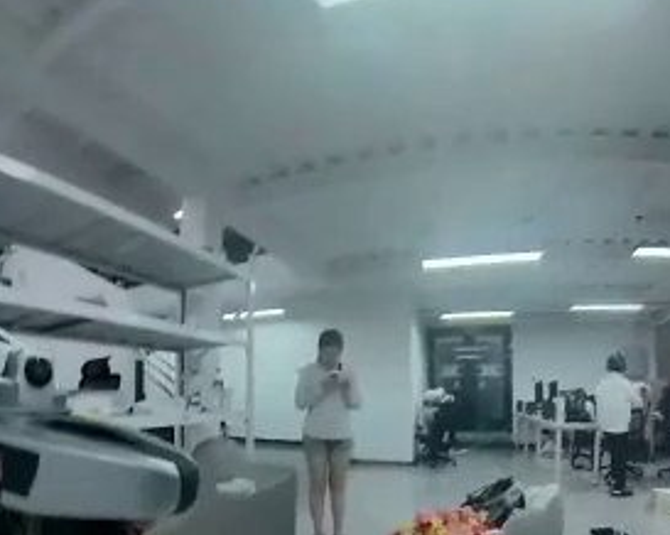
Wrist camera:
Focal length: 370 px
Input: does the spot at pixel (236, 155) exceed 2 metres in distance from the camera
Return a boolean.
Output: true
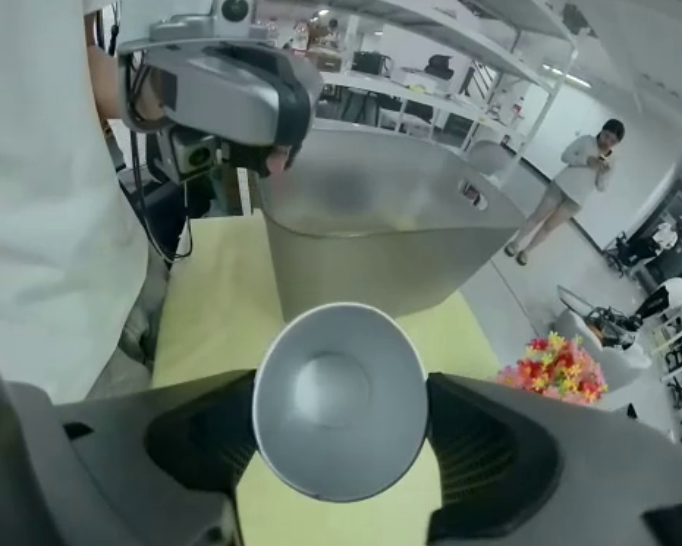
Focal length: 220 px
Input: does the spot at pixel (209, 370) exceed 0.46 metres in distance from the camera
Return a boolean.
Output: false
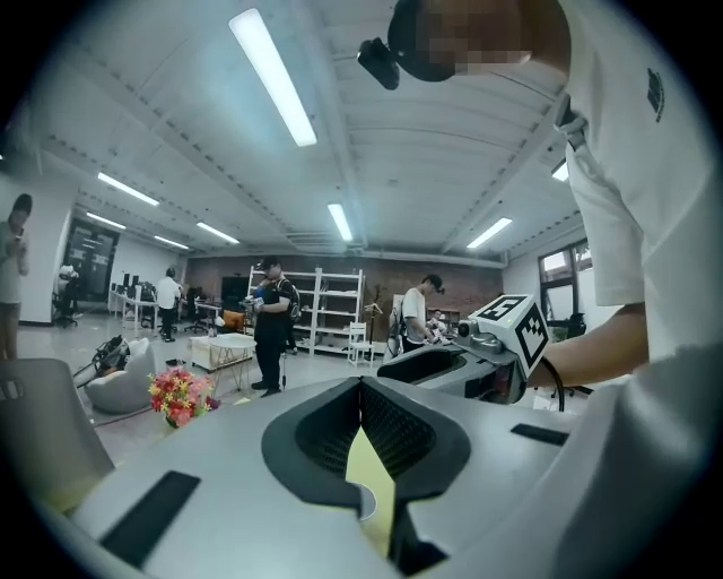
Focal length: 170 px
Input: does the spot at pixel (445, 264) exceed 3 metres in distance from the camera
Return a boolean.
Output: true
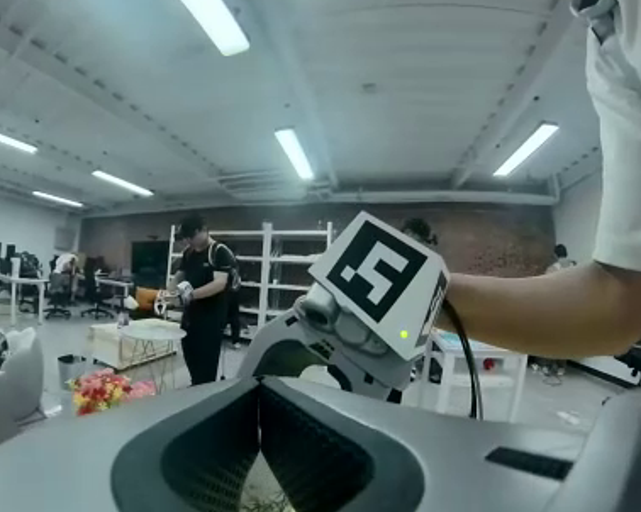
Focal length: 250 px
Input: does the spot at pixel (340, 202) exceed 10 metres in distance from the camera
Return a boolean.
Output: false
